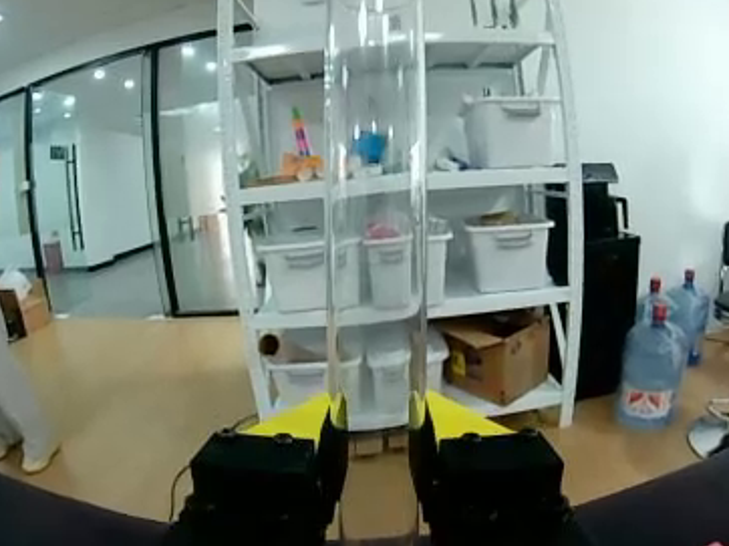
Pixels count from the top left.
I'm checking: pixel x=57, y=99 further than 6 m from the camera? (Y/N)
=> N
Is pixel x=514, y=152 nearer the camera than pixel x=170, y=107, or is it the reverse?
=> pixel x=514, y=152
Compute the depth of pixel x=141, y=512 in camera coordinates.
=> 1.2 m
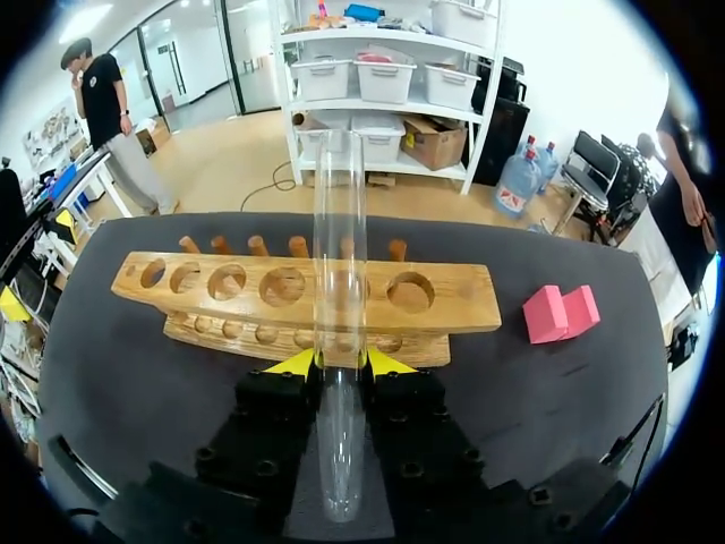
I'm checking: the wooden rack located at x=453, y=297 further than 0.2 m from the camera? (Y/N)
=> N
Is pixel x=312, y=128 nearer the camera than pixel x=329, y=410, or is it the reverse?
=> pixel x=329, y=410
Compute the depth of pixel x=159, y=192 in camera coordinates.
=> 1.4 m
